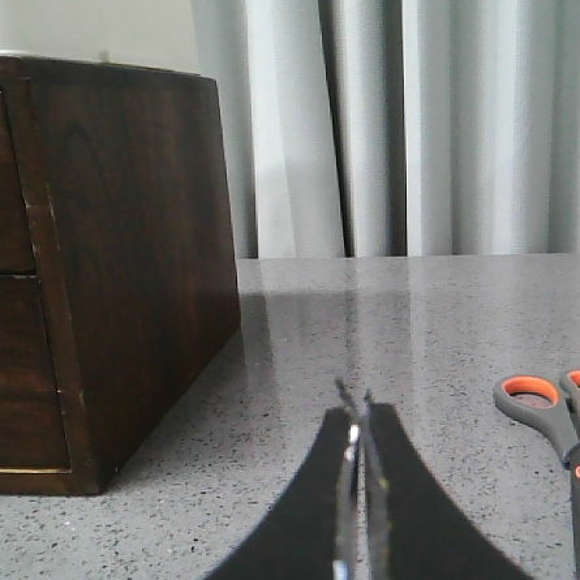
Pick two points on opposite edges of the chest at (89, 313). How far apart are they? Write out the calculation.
Real size ≈ 20.9 cm
Endpoints: (89, 64), (89, 494)
Apparent size = 494 − 64 = 430 px
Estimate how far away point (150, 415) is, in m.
0.38
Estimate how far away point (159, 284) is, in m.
0.39
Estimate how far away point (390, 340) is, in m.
0.50
